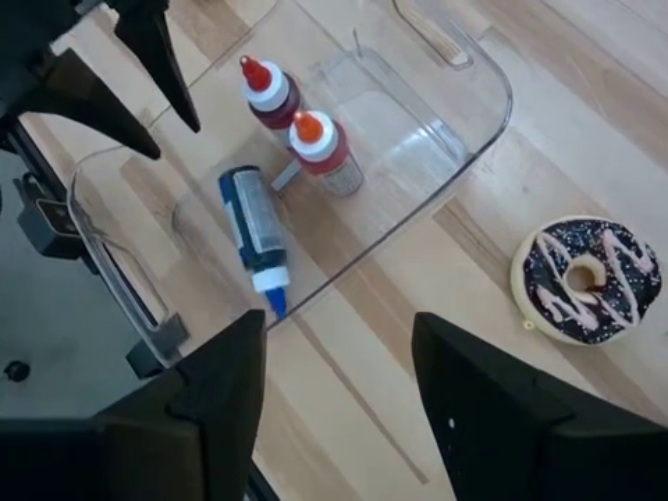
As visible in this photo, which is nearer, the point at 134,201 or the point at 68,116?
the point at 68,116

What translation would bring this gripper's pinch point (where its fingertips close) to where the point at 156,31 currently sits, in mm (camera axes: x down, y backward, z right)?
(-125, -103, -88)

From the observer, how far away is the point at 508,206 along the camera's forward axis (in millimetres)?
339

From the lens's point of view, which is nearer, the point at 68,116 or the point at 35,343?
the point at 68,116

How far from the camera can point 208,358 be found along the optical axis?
7.7 cm

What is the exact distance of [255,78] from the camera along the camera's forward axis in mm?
271

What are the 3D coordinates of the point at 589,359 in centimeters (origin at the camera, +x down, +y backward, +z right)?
(7.4, -31.8, 17.1)

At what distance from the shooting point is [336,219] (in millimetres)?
364

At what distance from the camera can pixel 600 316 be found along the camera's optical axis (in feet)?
0.96

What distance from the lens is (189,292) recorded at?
38.5 centimetres

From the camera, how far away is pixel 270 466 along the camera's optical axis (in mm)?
355

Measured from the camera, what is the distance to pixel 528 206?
336mm

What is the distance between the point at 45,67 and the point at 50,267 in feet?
4.73

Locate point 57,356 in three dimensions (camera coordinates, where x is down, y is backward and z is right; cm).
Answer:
(33.9, -137.0, -87.9)

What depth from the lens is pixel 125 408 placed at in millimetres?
58

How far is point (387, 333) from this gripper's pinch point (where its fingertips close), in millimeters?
244

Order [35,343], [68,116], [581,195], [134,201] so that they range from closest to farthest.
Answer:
1. [68,116]
2. [581,195]
3. [134,201]
4. [35,343]

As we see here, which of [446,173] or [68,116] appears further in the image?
[446,173]

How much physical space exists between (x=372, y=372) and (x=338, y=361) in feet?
0.09

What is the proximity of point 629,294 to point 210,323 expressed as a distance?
300 mm

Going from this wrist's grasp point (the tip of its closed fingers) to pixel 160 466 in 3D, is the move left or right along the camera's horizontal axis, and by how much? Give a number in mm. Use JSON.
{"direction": "left", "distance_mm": 20}

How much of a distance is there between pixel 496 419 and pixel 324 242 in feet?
0.97

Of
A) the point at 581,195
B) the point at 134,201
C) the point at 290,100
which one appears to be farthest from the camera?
the point at 134,201

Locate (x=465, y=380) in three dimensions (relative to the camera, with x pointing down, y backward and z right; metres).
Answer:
(0.023, -0.081, 0.023)

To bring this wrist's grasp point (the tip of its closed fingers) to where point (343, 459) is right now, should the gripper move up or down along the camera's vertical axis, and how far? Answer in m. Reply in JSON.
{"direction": "down", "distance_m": 0.140}

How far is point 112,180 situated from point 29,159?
0.348ft

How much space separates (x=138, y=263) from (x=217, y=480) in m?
0.37
